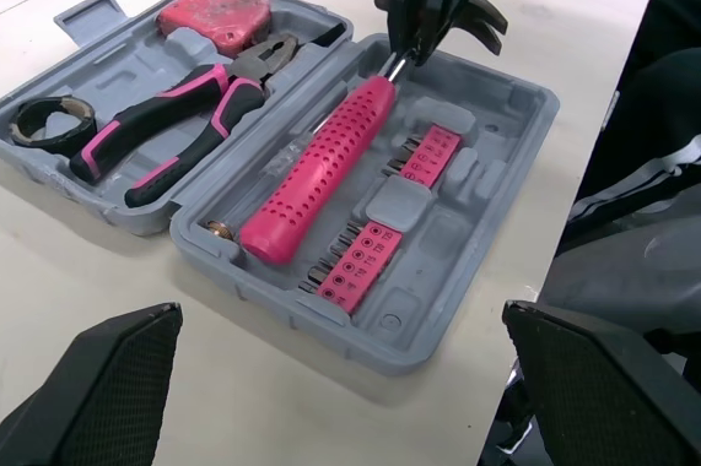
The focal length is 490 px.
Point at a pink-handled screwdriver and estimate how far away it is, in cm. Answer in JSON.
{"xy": [271, 234], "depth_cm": 19.6}
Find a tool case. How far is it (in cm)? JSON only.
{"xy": [500, 114], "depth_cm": 27.5}
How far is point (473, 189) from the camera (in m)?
0.23
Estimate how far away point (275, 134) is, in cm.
24.3
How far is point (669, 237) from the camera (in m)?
0.35
